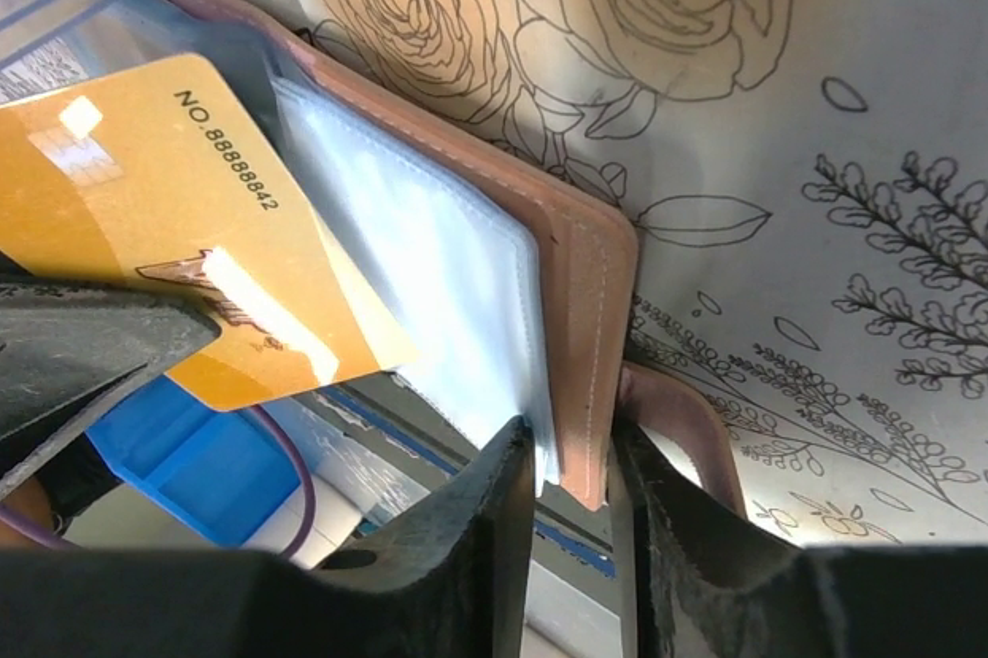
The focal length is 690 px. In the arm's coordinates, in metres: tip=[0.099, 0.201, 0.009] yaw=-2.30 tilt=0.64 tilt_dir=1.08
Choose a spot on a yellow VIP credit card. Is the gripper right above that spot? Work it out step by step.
Yellow VIP credit card: at (116, 177)
Spot straight below the gripper: (571, 429)
Error right in the image ≈ -0.073 m
Error up in the image ≈ 0.056 m
Image right, in the arm's axes = (cos(yaw), sin(yaw)) = (cos(-2.30), sin(-2.30)) = (-0.666, -0.746)
Image up, in the arm's axes = (-sin(yaw), cos(yaw)) = (0.746, -0.666)
Move = error right × image right + error up × image up = -0.073 × (-0.666, -0.746) + 0.056 × (0.746, -0.666) = (0.090, 0.017) m
Goal = tip + move = (0.099, 0.201) + (0.090, 0.017) = (0.189, 0.218) m
Distance to move = √(0.090² + 0.017²) = 0.092 m
Lined up (within 0.02 m)? 0.092 ≥ 0.02, so no
